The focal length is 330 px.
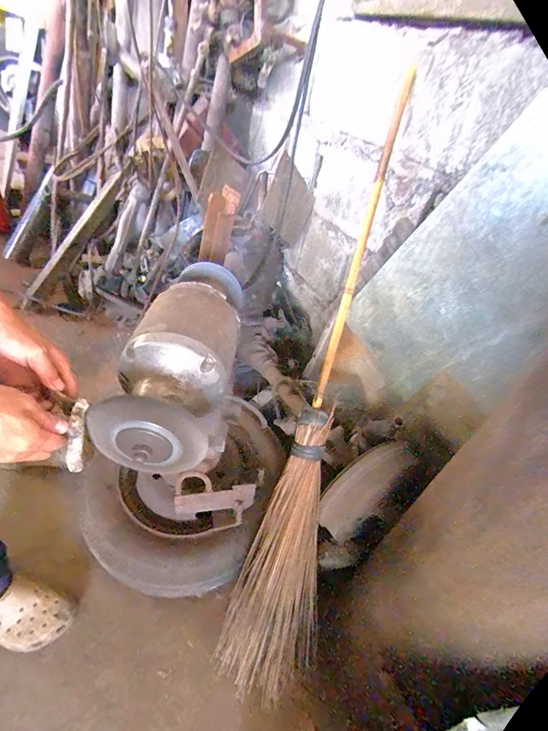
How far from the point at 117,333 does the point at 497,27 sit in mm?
1448

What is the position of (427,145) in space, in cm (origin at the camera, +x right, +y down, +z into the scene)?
(33.5, -48.1, 73.1)

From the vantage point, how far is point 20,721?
60.0 cm

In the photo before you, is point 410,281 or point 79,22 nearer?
point 410,281

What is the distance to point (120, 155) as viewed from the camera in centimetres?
133.9

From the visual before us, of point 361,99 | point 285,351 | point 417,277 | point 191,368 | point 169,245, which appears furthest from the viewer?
point 169,245

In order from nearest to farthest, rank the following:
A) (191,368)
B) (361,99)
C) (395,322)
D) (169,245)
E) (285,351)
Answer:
(191,368) → (395,322) → (361,99) → (285,351) → (169,245)

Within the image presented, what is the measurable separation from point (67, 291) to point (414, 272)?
4.701ft

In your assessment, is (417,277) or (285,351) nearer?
(417,277)

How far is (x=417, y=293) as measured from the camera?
657mm

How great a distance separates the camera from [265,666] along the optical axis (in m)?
0.602

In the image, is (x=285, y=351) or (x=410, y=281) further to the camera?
(x=285, y=351)

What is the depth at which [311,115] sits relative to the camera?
1.014m

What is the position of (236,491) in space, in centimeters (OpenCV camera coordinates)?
(-8.2, 27.1, 72.1)

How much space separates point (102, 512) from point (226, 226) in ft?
2.357

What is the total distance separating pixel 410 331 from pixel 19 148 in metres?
2.552

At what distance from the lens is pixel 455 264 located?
58.3cm

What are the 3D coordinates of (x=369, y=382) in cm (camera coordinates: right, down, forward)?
(23.9, 4.3, 83.2)

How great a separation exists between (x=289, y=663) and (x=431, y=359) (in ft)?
2.035

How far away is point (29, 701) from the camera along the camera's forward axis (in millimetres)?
622

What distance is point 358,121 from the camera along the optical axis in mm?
887

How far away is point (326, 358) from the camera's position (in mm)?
703

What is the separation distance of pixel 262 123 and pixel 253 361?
96.5 centimetres
